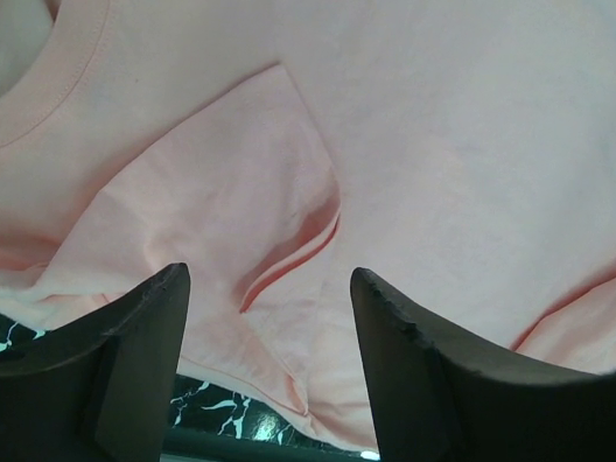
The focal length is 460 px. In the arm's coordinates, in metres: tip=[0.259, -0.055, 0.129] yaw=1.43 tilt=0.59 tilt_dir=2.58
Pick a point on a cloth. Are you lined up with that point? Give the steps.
Cloth: pixel (278, 114)
Going straight down, the gripper lands at: (218, 188)
Gap right in the picture ≈ 0.035 m
Gap up in the picture ≈ 0.039 m
Picture right, in the arm's axes = (cos(yaw), sin(yaw)) = (cos(1.43), sin(1.43)) = (0.140, 0.990)
Picture up, in the arm's axes = (-sin(yaw), cos(yaw)) = (-0.990, 0.140)
Move = gap right · picture right + gap up · picture up = 0.035 · (0.140, 0.990) + 0.039 · (-0.990, 0.140) = (-0.034, 0.040) m
Goal = tip + move = (0.259, -0.055) + (-0.034, 0.040) = (0.225, -0.015) m
Length of the move = √((-0.034)² + 0.040²) = 0.052 m
Lined up (within 0.02 m)? 0.052 ≥ 0.02, so no
